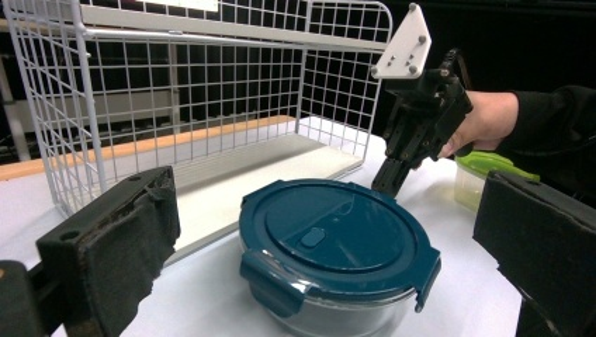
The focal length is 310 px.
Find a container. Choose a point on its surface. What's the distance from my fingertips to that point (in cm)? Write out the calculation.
Where the fingertips would meet: pixel (324, 188), depth ≈ 11.4 cm
Container: pixel (340, 257), depth ≈ 20.1 cm
Ahead = object depth − fingertip depth = 20.1 − 11.4 = 8.7 cm
Right of the fingertips ≈ 1.9 cm
Down from the fingertips ≈ 5.1 cm
Straight-line distance = √(ahead² + right² + down²) = √(8.7² + 1.9² + 5.1²) = 10.3 cm
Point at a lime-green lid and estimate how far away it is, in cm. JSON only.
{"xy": [481, 162], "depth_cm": 44.1}
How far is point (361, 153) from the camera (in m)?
0.578
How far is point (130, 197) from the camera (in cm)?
6.9
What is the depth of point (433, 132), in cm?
28.4
